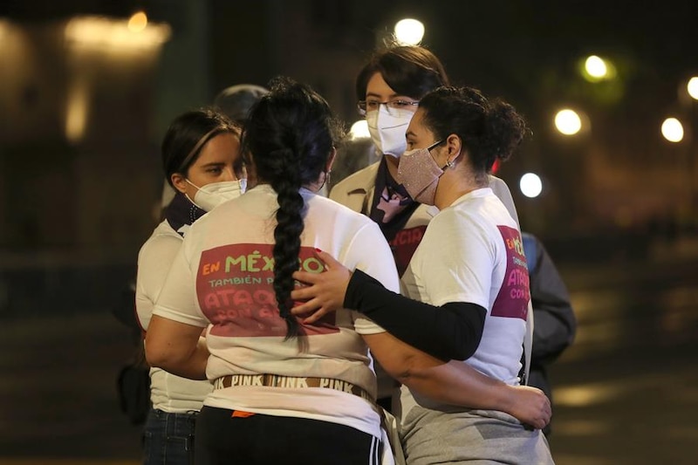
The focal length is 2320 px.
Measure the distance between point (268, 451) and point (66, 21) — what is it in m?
73.3

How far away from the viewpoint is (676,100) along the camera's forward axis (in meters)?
18.3

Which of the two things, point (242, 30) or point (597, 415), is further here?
point (242, 30)

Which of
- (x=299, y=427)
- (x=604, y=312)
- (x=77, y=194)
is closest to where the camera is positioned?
(x=299, y=427)

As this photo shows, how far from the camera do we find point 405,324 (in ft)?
18.1

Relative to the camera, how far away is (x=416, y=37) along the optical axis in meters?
12.0

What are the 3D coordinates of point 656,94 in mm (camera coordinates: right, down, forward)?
(8621, -3864, 64937)

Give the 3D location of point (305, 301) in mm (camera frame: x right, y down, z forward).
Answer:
(-103, 164, 5512)

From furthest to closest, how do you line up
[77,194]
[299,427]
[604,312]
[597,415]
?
[77,194]
[604,312]
[597,415]
[299,427]

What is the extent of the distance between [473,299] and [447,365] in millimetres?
192

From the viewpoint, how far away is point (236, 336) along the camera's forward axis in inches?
221

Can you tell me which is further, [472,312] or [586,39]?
[586,39]

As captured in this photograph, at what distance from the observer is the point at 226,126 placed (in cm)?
754

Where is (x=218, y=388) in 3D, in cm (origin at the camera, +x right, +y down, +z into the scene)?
(-32, 39, 573)

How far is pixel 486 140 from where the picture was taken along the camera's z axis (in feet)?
20.9

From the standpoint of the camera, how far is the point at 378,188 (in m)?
7.90

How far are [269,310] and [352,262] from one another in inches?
9.5

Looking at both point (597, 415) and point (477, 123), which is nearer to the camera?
point (477, 123)

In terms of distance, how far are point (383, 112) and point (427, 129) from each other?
66.5 inches

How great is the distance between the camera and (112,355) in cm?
3612

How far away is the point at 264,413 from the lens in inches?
217

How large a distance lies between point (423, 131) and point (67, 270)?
42.8m

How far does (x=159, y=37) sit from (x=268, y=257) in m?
74.7
